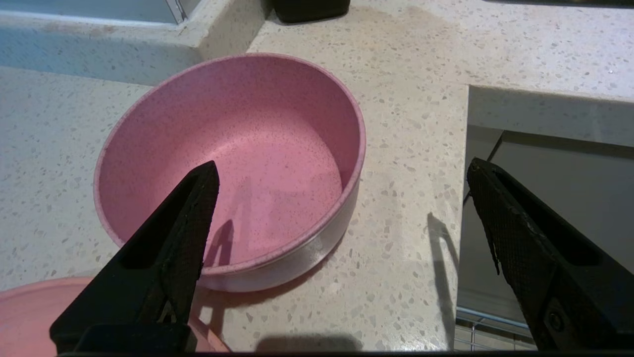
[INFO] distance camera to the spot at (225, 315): 152 mm.
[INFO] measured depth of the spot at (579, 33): 226 mm.
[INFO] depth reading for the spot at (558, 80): 207 mm.
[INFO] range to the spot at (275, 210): 175 mm.
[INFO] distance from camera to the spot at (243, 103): 187 mm.
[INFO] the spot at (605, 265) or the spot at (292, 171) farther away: The spot at (292, 171).
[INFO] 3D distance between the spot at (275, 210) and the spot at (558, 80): 200 mm.
